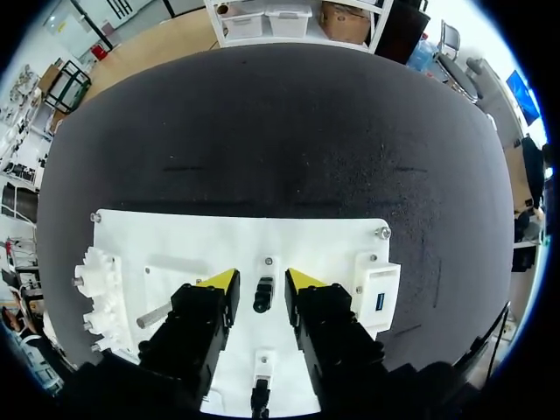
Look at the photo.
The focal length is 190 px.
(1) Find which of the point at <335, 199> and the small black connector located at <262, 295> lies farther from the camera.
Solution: The point at <335, 199> is more distant.
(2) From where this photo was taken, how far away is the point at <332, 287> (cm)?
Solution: Somewhere near 8.1 centimetres.
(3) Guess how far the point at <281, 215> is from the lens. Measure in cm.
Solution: Maybe 13.9 centimetres.
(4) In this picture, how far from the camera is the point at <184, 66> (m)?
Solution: It's about 0.175 metres away.
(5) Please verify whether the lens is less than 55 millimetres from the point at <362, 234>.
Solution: No.
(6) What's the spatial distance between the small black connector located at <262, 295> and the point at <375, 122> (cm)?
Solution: Close to 17.5 centimetres.
